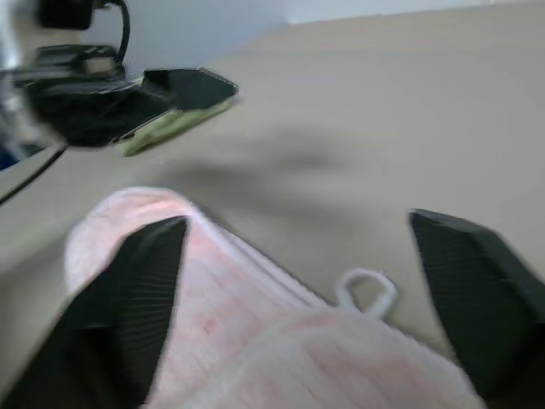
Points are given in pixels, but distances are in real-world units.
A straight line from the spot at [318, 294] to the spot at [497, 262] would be 128 millimetres long.
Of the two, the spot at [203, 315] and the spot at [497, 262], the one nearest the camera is the spot at [497, 262].
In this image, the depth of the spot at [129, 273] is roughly 67 millimetres.
